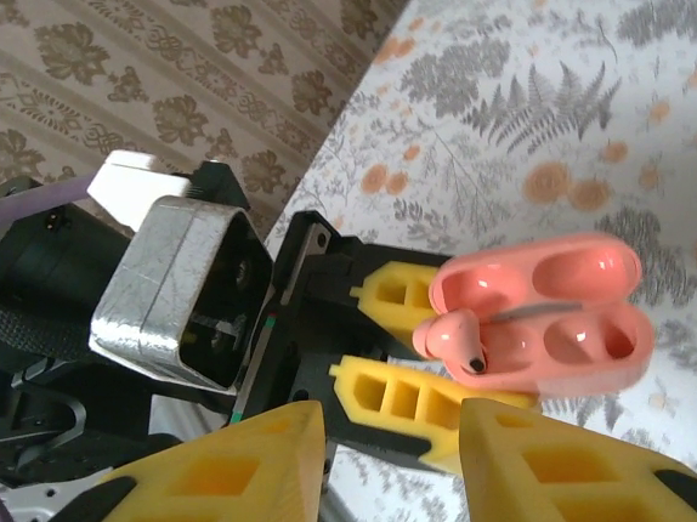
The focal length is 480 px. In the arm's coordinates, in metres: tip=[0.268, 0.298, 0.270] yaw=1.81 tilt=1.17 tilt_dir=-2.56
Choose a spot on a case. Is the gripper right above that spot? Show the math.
Case: pixel (566, 315)
Going straight down, the gripper lands at: (683, 511)
Offset right in the picture ≈ 0.023 m, after correcting for the viewing angle (in raw pixels, the point is left of the landing spot)
Offset up in the picture ≈ 0.036 m
Picture right, in the arm's axes = (cos(yaw), sin(yaw)) = (cos(1.81), sin(1.81)) = (-0.237, 0.972)
Picture up, in the arm's axes = (-sin(yaw), cos(yaw)) = (-0.972, -0.237)
Move = offset right × picture right + offset up × picture up = 0.023 × (-0.237, 0.972) + 0.036 × (-0.972, -0.237) = (-0.040, 0.014) m
Goal = tip + move = (0.268, 0.298) + (-0.040, 0.014) = (0.228, 0.312) m
Distance to move = √((-0.040)² + 0.014²) = 0.042 m
Lined up (within 0.02 m)? 0.042 ≥ 0.02, so no
